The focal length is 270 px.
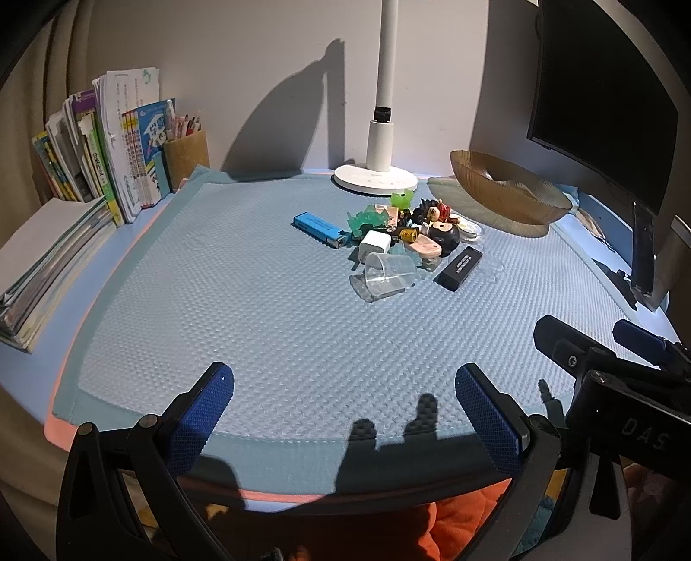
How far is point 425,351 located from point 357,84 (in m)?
0.511

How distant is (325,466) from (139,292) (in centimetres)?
25.7

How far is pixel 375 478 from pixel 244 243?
0.280 m

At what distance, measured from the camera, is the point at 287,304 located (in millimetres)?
234

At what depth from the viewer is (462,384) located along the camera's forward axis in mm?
101

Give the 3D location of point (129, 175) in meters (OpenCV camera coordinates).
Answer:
(-0.396, -0.208, 0.341)

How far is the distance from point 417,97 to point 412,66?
0.073 m

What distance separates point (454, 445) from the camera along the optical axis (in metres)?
0.142

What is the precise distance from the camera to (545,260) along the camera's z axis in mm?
318

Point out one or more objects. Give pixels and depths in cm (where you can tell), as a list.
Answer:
- glossy blue lighter (318, 228): 31.1 cm
- matt black stick (459, 269): 26.5 cm
- clear plastic cup (387, 274)

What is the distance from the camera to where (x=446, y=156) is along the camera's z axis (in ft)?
1.732

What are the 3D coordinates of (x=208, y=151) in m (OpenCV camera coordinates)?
(-0.301, -0.306, 0.484)

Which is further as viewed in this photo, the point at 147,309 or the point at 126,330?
the point at 147,309

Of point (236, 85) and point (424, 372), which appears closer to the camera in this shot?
point (424, 372)

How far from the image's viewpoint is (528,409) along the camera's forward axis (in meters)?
0.156

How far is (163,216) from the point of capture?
35.4 centimetres

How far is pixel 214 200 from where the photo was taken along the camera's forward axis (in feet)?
1.290

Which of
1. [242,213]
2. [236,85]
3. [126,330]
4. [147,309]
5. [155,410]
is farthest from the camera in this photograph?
[236,85]
